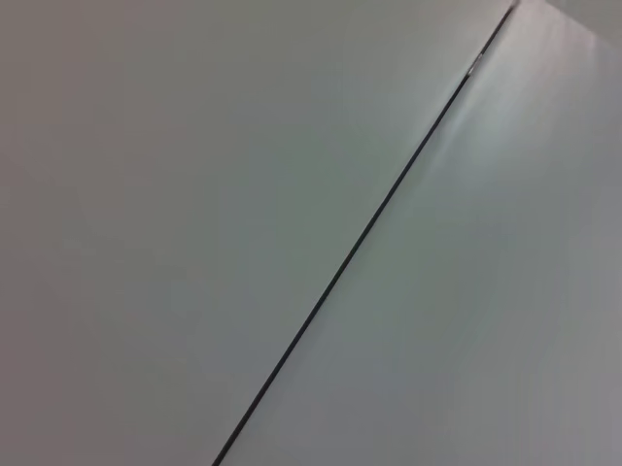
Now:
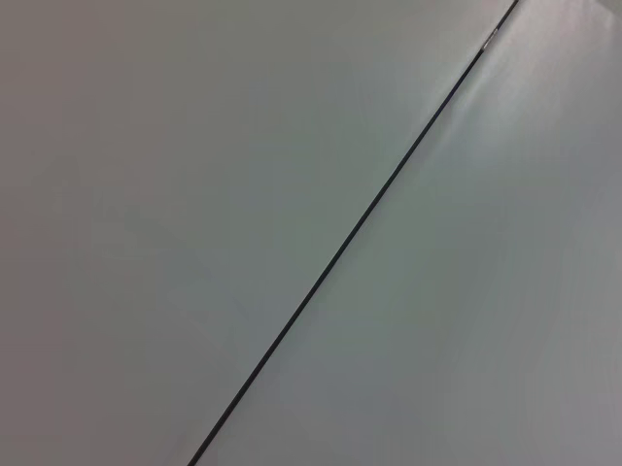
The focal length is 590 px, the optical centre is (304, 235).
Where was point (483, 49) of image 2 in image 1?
[469, 74]
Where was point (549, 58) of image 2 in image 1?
[535, 80]
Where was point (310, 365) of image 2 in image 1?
[311, 397]
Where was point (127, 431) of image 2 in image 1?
out of view
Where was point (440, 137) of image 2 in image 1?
[431, 162]
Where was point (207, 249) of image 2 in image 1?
[203, 284]
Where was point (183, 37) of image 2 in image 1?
[172, 75]
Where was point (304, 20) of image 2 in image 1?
[292, 54]
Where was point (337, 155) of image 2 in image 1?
[330, 184]
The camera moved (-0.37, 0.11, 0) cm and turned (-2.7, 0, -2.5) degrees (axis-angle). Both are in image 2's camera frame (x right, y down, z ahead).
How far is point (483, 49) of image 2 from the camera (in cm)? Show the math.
Same point in image 1: (469, 74)
Lens distortion: small
Corrected for the turn = (469, 74) rotated by (2.7, 0, 2.5) degrees = (479, 51)
Disparity in x = 479 - 483 = -4 px, too small to triangulate
Estimated depth ≈ 64.3 cm
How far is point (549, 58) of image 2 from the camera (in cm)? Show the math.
Same point in image 1: (535, 80)
Lens distortion: small
Corrected for the turn = (535, 80) rotated by (2.7, 0, 2.5) degrees = (545, 60)
Disparity in x = 545 - 549 = -4 px, too small to triangulate
Estimated depth ≈ 67.7 cm
